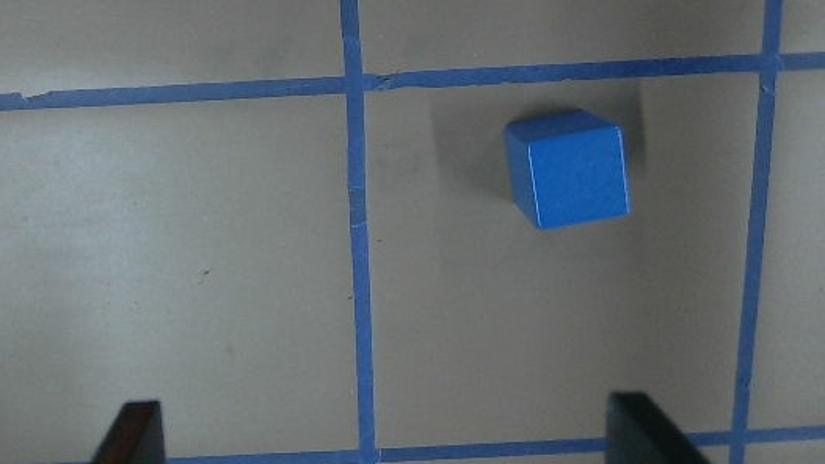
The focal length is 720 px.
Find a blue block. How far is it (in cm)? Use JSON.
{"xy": [565, 157], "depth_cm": 37.3}
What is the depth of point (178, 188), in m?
0.426
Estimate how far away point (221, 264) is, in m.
0.436
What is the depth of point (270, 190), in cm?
42.7
